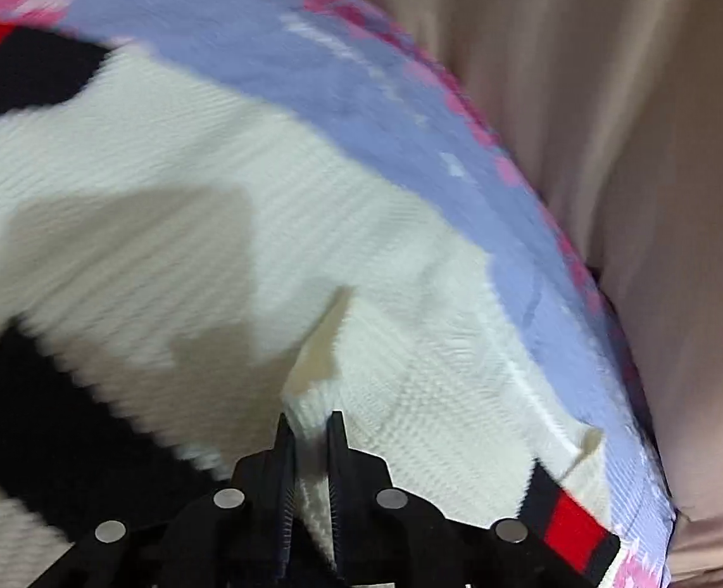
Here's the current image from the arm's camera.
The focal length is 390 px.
The distance between the camera and the spot at pixel (364, 6) comes out to 28.5 centimeters.
The spot at pixel (504, 540) has a depth from the camera of 6.2 centimeters.
The z-distance from the camera to the spot at pixel (48, 183) is 9.6 centimeters.
Comparing the spot at pixel (170, 365) and the spot at pixel (406, 391), the smaller distance from the camera belongs to the spot at pixel (170, 365).
The z-distance from the camera to the spot at pixel (357, 266) is 16.4 centimeters.
Relative to the camera, the spot at pixel (390, 274) sits at a depth of 17.3 centimeters.
Going straight from the spot at pixel (364, 6) to the spot at pixel (406, 391) covers 33.0 centimeters.
